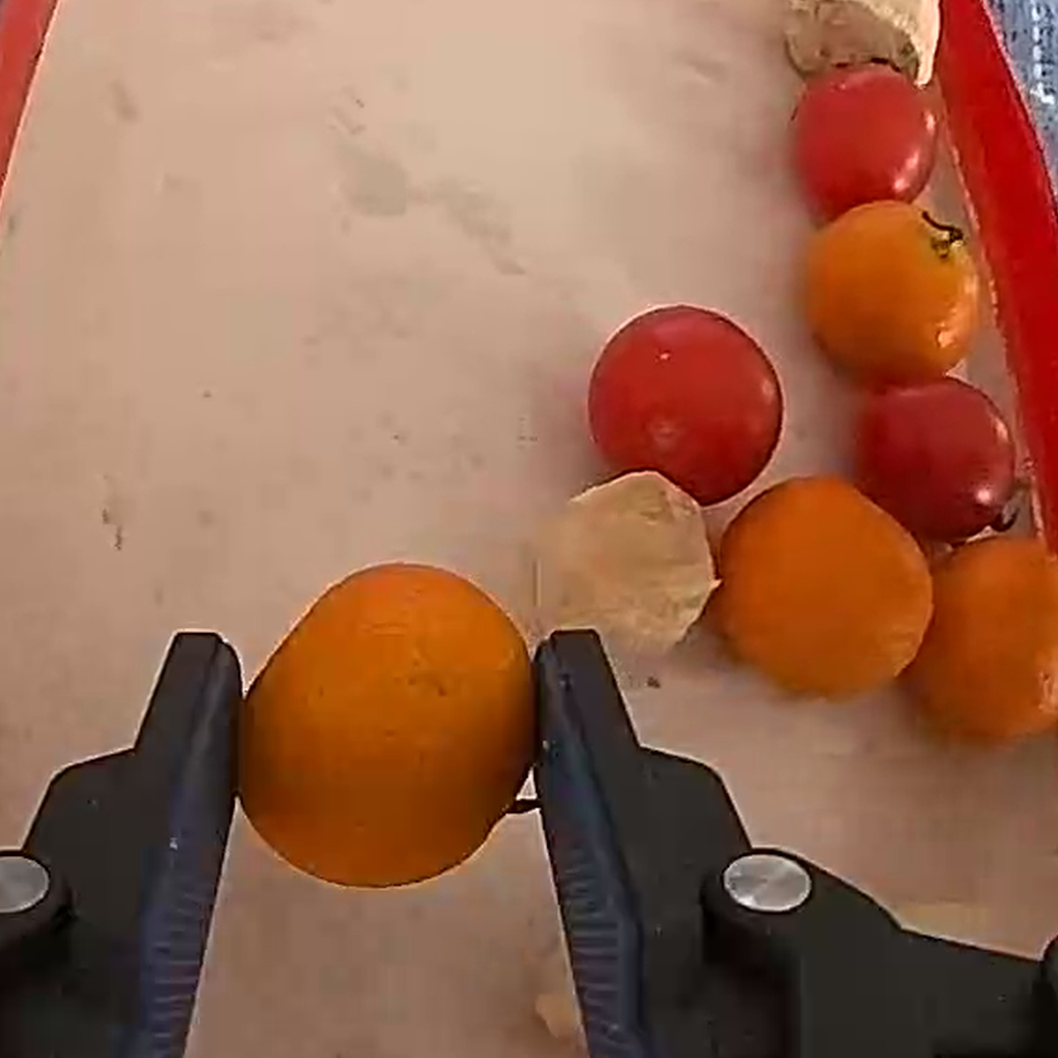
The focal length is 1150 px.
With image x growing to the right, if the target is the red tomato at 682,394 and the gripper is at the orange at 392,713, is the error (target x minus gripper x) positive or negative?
positive
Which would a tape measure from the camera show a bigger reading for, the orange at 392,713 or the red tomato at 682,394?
the red tomato
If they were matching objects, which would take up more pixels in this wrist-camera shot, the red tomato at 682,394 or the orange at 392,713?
the orange
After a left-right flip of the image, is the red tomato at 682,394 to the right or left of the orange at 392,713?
left
